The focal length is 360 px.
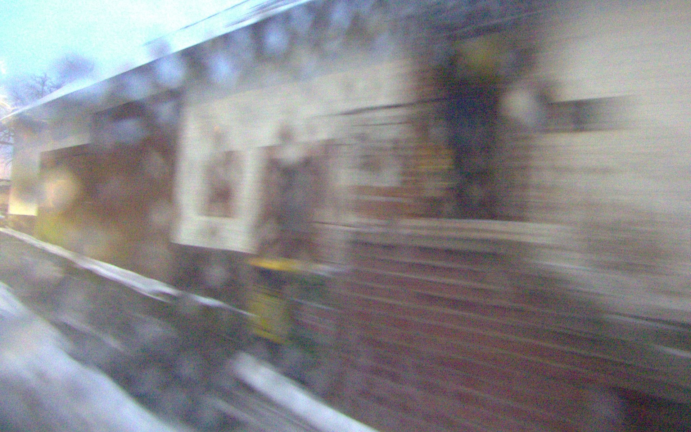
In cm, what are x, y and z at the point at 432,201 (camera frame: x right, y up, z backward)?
(101, 27, -421)

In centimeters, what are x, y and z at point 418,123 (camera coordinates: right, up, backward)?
(49, 67, -242)

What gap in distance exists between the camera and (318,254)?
165 inches

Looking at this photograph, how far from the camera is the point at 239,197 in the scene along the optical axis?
5.10 m

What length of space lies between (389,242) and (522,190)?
1.75m

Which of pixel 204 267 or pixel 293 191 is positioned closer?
pixel 293 191

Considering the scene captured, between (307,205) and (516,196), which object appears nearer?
(516,196)

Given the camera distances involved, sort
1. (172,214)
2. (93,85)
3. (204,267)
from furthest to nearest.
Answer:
(93,85), (172,214), (204,267)

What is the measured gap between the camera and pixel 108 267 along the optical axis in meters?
6.95

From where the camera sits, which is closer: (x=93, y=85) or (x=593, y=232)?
(x=593, y=232)

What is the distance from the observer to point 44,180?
9.24 metres

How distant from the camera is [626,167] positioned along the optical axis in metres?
2.75

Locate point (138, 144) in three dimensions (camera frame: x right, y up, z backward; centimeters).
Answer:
(-397, 148, -674)

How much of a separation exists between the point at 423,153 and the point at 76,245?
828 centimetres

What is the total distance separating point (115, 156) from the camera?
7.20m

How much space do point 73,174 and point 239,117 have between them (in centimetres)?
576

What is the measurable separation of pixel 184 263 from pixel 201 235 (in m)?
0.61

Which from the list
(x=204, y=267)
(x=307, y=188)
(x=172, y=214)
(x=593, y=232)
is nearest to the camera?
(x=593, y=232)

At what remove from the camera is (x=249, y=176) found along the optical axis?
5019 mm

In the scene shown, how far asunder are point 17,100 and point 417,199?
29708 millimetres

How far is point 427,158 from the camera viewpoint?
3.76 m

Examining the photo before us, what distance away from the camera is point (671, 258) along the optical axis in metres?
2.57

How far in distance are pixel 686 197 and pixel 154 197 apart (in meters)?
7.05
